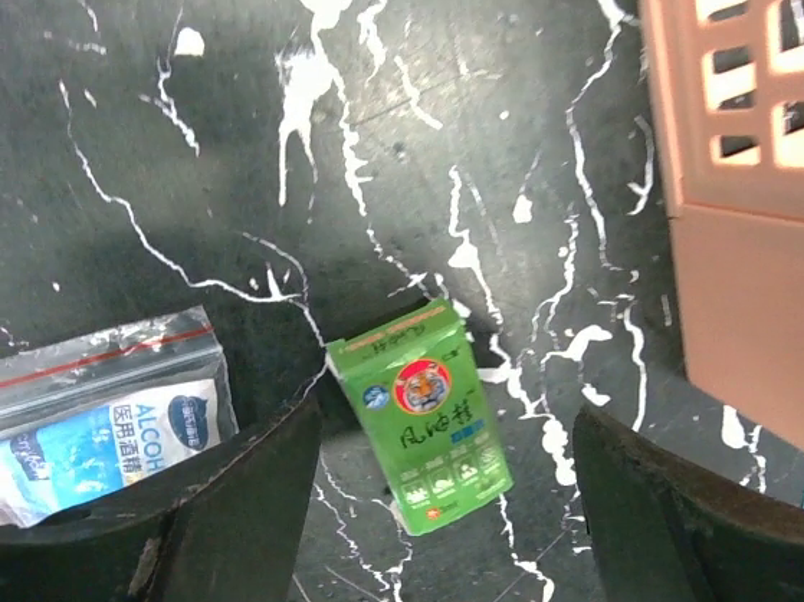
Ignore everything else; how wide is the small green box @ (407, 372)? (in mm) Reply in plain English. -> Approximately 32 mm.
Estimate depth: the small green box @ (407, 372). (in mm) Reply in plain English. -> Maybe 142 mm.
